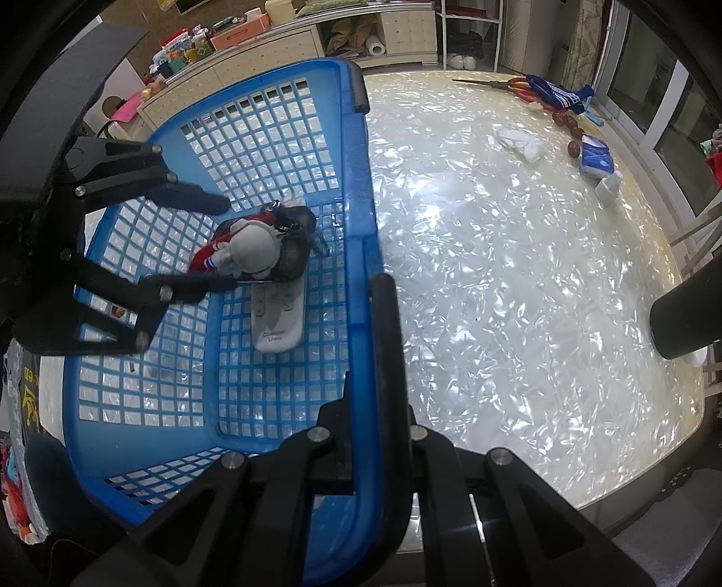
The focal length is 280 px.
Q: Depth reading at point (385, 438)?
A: It's roughly 2.5 inches from the lens.
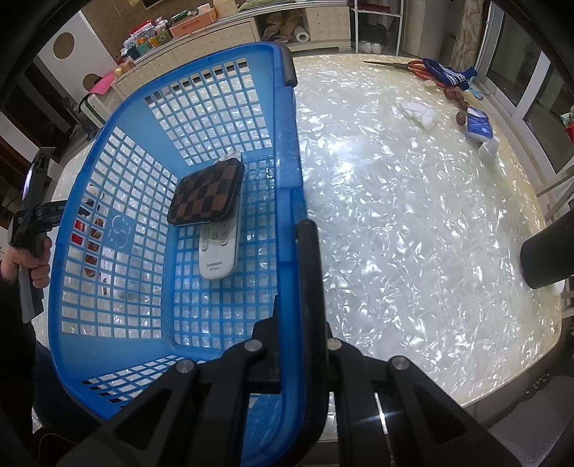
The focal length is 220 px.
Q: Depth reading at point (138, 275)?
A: It's roughly 6.7 inches from the lens.
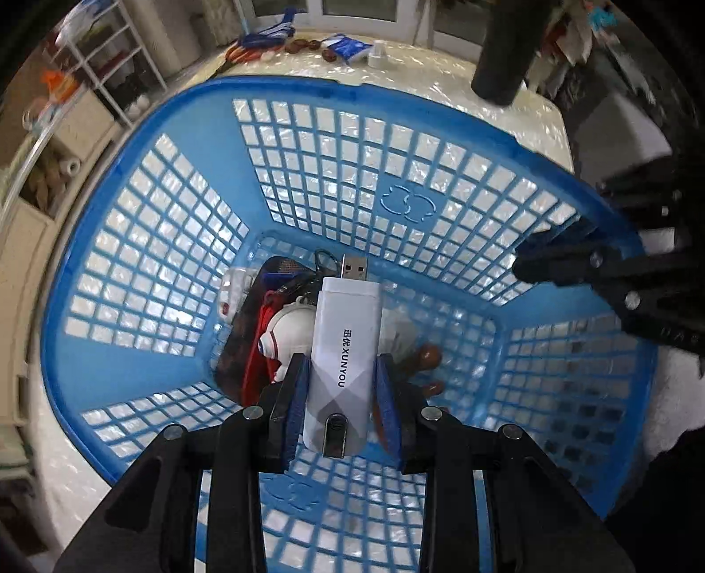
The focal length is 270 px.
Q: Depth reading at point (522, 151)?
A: It's roughly 2.9 inches from the lens.
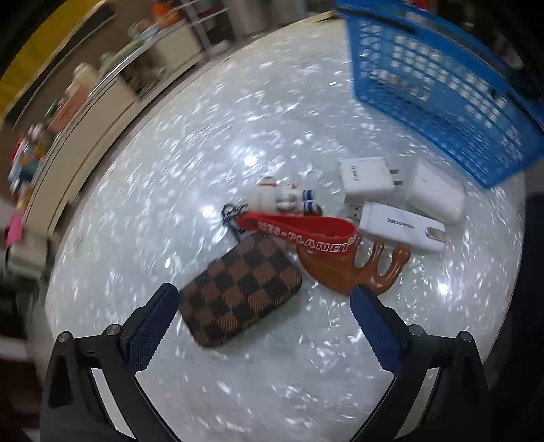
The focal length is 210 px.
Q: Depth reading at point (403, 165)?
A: It's roughly 7.2 inches from the lens.
